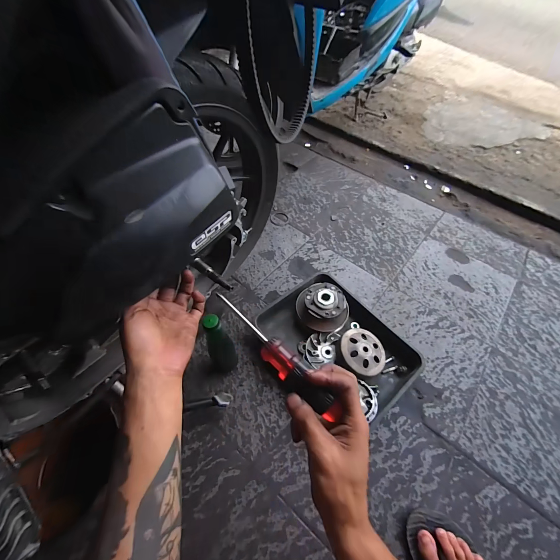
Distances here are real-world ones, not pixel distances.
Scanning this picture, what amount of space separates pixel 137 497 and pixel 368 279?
2.364 ft

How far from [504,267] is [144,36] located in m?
1.051

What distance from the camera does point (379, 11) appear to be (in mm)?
1056

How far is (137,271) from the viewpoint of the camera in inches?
9.37

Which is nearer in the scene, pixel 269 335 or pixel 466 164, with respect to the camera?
pixel 269 335

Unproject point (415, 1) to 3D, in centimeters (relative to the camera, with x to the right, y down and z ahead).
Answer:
(57.9, -119.2, 112.6)

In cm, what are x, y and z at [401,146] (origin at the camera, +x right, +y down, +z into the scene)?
(61.3, -67.0, 132.1)

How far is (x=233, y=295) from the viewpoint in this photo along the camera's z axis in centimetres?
74.1

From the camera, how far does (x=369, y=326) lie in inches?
27.27

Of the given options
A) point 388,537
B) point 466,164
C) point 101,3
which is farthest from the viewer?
point 466,164

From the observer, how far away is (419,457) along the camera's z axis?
53.7 centimetres

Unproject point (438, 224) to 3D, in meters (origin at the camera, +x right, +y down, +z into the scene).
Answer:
(0.576, -0.202, 0.956)

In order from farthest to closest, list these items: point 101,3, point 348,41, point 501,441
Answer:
point 348,41 → point 501,441 → point 101,3

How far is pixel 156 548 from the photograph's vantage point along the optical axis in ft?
0.731

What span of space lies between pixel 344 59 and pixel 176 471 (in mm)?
1325

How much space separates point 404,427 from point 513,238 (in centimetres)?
85.2

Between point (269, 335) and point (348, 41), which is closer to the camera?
point (269, 335)

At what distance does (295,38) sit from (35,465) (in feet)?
2.788

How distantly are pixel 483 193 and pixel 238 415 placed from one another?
132.9cm

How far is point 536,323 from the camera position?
724 mm

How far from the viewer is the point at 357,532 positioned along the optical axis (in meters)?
0.223

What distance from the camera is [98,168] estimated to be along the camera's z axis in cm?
22.4

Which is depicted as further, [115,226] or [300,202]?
[300,202]
